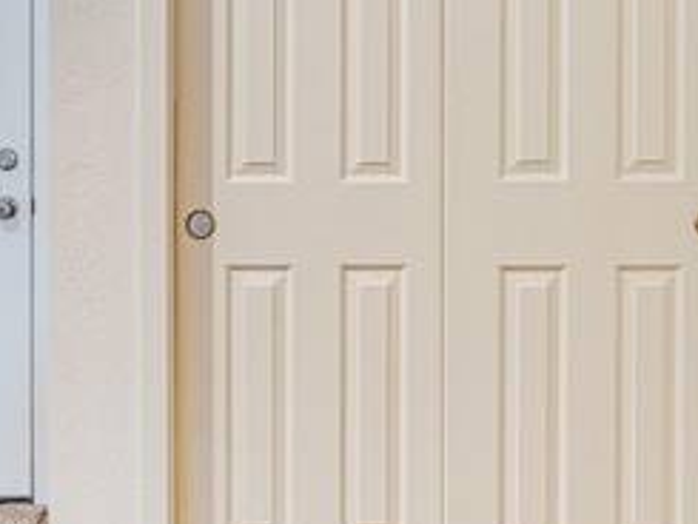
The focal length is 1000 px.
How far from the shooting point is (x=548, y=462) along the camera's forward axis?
6.81ft

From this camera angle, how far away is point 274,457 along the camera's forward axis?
2087 millimetres

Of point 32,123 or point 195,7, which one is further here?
point 32,123

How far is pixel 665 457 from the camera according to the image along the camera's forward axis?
207cm

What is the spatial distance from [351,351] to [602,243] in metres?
0.56

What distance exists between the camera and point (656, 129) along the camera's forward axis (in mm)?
2001

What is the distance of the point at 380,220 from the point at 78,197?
0.60 m

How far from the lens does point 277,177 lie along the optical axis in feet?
6.63

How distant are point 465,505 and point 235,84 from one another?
97 centimetres

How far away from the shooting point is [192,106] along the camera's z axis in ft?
6.56

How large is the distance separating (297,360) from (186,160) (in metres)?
0.46

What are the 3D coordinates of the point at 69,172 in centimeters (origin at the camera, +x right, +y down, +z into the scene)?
(-55, -18, 195)

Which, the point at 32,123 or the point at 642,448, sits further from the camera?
the point at 32,123

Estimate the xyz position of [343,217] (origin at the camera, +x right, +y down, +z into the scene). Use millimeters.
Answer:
(-11, -94, 2035)

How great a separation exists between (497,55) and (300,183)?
47cm

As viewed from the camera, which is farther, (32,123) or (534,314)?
(32,123)

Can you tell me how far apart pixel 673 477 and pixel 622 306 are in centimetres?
36

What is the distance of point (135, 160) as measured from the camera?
76.8 inches

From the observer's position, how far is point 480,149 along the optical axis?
200 centimetres

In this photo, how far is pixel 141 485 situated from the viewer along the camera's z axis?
6.59 ft

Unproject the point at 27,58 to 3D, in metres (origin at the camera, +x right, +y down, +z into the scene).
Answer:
(-0.92, -0.58, 2.81)
